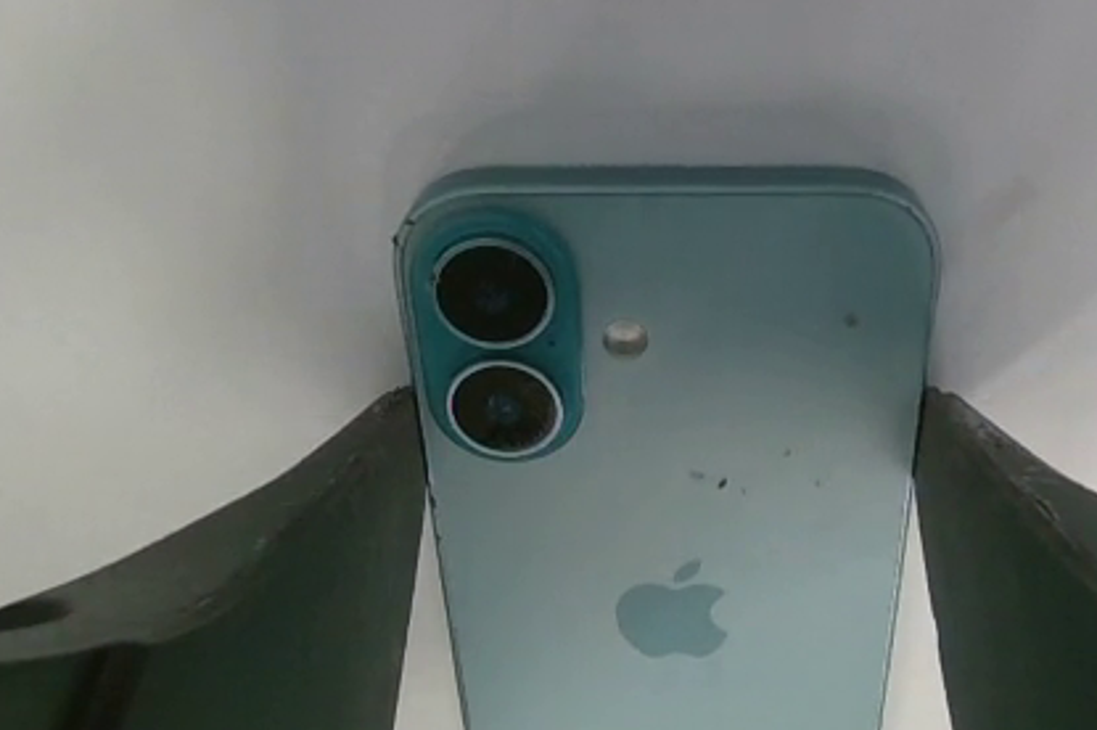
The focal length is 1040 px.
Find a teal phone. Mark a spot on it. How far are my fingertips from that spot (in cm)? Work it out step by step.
Where the fingertips would meet: at (678, 399), depth ≈ 14.9 cm
Teal phone: at (672, 361), depth ≈ 13.6 cm
Forward = object depth − fingertip depth = 13.6 − 14.9 = -1.3 cm
Right of the fingertips ≈ -0.1 cm
Down from the fingertips ≈ -0.7 cm
Total distance = √(forward² + right² + down²) = √((-1.3)² + (-0.1)² + (-0.7)²) = 1.5 cm
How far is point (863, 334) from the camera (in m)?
0.135
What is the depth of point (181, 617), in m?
0.074
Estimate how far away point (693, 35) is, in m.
0.124
